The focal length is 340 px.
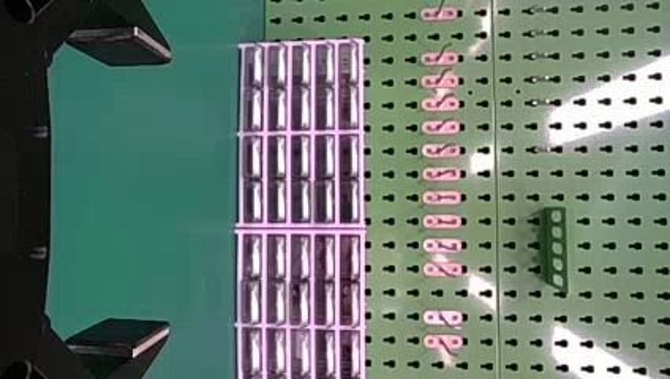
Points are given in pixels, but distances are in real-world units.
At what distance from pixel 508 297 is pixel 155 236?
2.187 feet

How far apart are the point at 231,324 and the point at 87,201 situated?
0.366 m

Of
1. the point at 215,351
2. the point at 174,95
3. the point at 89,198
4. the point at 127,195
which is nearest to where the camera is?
the point at 89,198

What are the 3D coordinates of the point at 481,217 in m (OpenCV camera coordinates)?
(0.302, 0.051, 0.713)

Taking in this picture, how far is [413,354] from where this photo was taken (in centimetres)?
71.1

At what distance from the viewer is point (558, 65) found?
0.712 m

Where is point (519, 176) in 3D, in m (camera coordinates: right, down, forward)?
(0.381, -0.035, 0.710)

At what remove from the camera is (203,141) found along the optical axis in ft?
1.566

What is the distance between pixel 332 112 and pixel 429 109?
252mm

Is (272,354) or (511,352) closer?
(272,354)

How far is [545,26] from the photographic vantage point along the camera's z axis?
0.717 meters

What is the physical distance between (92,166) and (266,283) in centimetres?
36.0

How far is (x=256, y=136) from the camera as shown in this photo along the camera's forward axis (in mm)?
596

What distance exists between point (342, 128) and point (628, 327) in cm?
70.1

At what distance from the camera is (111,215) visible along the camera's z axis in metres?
0.300

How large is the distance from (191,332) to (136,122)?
27.2cm

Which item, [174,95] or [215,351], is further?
[215,351]

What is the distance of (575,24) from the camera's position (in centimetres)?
71.2

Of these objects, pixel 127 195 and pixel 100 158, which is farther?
pixel 127 195

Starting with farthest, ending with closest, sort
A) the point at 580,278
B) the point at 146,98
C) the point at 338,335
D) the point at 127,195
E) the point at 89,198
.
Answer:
the point at 580,278 → the point at 338,335 → the point at 146,98 → the point at 127,195 → the point at 89,198

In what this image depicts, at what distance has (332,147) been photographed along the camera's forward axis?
58.5cm

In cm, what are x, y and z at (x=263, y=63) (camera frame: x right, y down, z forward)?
(-12.9, -22.7, 59.8)

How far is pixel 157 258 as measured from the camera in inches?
14.52
